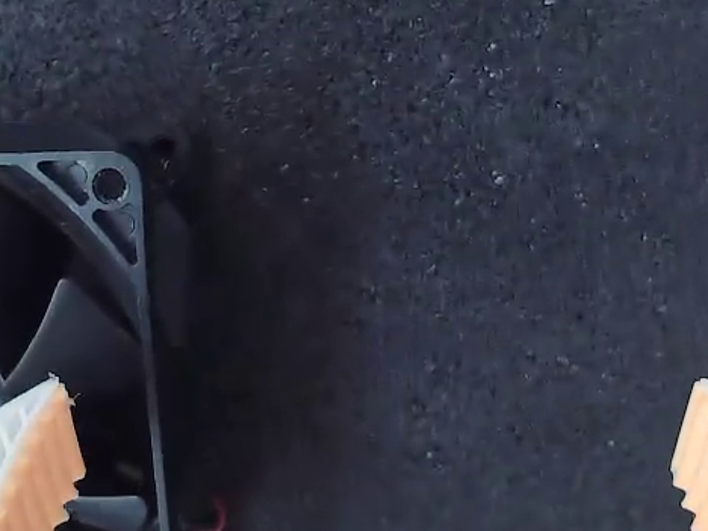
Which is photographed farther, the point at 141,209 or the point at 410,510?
the point at 410,510

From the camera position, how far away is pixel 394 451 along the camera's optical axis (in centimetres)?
15.5

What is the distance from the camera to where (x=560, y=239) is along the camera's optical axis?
141 mm

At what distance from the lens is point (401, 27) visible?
0.132 m

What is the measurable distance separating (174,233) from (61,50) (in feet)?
0.139

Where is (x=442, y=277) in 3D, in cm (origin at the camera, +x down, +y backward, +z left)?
(0.2, -14.4, -1.5)

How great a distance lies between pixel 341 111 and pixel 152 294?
46mm

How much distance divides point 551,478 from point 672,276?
0.046 meters

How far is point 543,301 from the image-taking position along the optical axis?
145 mm

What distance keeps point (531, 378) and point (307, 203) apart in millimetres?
52

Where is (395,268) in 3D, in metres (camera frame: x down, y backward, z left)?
(0.001, -0.144, -0.007)

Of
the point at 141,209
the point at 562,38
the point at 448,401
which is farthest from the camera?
the point at 448,401

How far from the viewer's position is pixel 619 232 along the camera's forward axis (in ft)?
0.460

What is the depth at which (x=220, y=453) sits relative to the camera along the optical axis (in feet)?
0.516

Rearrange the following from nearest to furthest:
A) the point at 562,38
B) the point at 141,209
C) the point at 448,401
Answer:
1. the point at 141,209
2. the point at 562,38
3. the point at 448,401

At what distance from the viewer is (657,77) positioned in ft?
0.431

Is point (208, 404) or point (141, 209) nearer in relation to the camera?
point (141, 209)

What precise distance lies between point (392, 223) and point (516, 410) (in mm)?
43

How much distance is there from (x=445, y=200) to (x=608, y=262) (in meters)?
0.031

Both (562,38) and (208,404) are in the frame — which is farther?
(208,404)

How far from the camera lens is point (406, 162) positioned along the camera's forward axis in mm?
139

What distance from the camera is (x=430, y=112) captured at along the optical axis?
13.6 centimetres

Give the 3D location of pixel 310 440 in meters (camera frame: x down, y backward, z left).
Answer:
(0.033, -0.155, 0.008)
